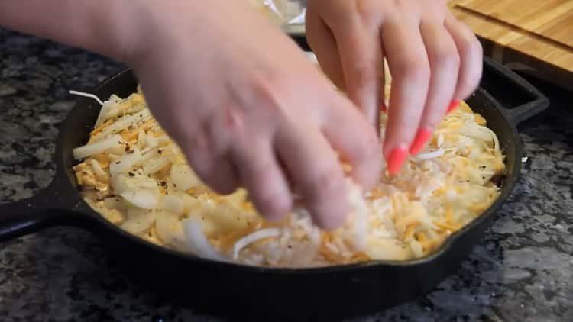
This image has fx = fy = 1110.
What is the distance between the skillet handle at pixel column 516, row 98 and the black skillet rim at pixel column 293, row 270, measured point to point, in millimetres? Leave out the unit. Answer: 315
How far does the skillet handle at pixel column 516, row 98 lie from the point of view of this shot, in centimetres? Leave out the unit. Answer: 87.2
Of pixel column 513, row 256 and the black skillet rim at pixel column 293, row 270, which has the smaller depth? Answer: black skillet rim at pixel column 293, row 270
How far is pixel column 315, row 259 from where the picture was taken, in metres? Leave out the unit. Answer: 0.697
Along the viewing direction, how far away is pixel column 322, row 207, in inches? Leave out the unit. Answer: 22.6
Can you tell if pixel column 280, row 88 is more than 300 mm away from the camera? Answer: yes
